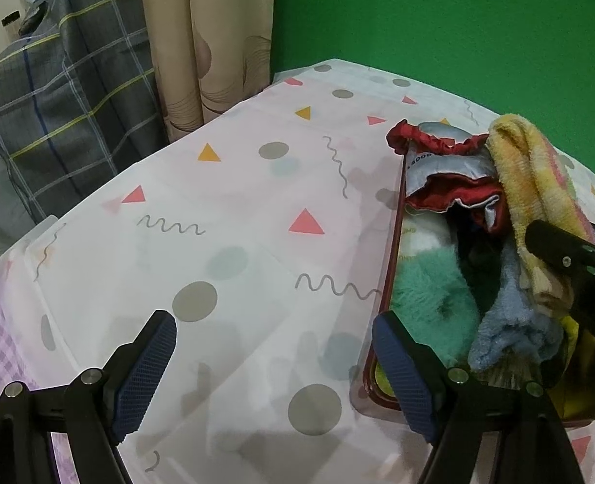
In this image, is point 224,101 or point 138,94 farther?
point 138,94

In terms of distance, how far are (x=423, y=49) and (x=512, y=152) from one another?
1.264 ft

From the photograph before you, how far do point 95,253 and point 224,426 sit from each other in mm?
181

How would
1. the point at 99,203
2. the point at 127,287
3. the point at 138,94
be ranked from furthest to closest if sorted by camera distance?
1. the point at 138,94
2. the point at 99,203
3. the point at 127,287

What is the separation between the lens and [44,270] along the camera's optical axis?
0.201 m

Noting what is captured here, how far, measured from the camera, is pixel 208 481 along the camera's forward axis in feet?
0.408

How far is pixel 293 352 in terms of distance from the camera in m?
0.177

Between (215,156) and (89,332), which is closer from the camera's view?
(89,332)

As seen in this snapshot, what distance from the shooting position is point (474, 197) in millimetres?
157

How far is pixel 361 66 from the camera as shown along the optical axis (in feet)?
1.544

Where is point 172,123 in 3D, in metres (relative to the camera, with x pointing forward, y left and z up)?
(0.456, 0.213, 0.204)

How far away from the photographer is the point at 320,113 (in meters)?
0.357

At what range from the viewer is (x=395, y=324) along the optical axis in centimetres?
10.4

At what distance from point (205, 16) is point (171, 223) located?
0.311 meters

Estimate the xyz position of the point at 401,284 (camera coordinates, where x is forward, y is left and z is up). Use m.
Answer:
(0.159, -0.058, -0.023)

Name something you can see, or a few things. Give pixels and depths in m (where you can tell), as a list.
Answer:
- tray (587, 405)
- blue cloth (510, 318): 0.125 m
- table (227, 254): 0.222 m
- towel (529, 176): 0.134 m
- plaid cloth (72, 99): 0.409 m

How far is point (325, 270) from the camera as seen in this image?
8.41 inches

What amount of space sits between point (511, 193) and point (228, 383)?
0.202m
